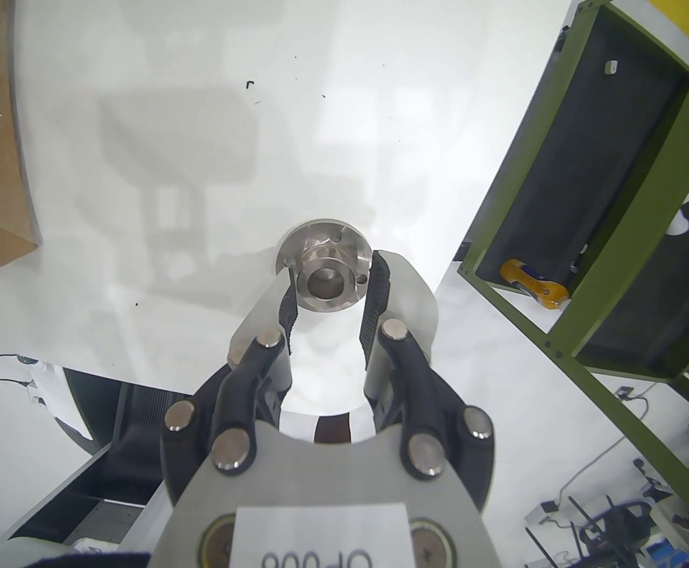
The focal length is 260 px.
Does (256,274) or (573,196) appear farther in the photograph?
(573,196)

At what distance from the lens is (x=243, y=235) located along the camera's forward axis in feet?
0.467

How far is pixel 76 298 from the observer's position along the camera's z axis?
0.519 feet

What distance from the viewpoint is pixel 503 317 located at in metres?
0.946

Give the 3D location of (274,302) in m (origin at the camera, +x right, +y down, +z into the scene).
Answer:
(-0.025, 0.011, 0.106)

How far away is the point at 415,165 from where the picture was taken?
12.8 cm

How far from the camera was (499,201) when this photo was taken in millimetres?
621

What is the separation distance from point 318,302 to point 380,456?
0.286ft

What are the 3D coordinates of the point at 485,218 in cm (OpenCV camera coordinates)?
(39.7, -15.1, 66.7)

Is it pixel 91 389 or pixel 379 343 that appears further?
pixel 91 389

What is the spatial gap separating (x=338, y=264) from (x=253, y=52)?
10.1cm

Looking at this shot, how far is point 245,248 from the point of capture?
0.478ft

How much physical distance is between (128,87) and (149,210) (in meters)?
0.057

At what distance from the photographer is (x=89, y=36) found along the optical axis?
0.099 m

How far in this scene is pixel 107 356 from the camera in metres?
0.180

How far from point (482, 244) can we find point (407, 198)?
64.7cm

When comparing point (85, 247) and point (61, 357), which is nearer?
point (85, 247)

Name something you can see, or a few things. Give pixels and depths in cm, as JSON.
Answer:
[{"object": "black tray", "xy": [593, 177], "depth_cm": 58.5}]
